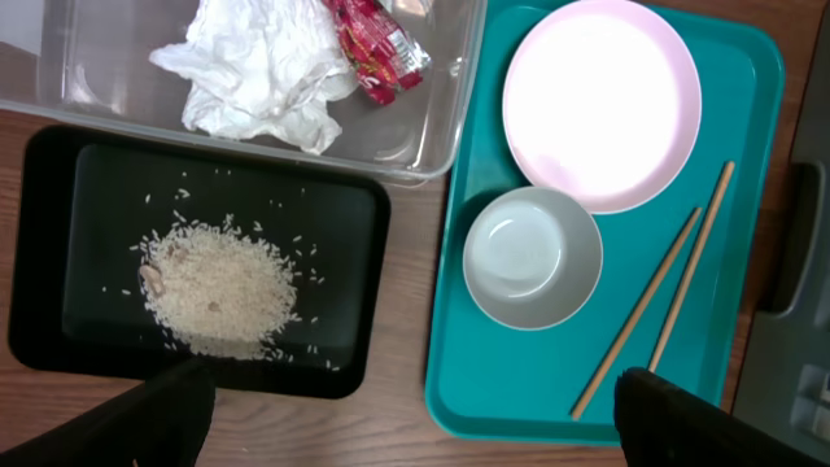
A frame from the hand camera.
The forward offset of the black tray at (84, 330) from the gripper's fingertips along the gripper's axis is two hundred fifteen millimetres.
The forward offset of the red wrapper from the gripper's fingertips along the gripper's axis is two hundred ninety-seven millimetres.
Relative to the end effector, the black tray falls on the left.
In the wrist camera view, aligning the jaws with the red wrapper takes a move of twenty-one millimetres left and forty-nine millimetres up.
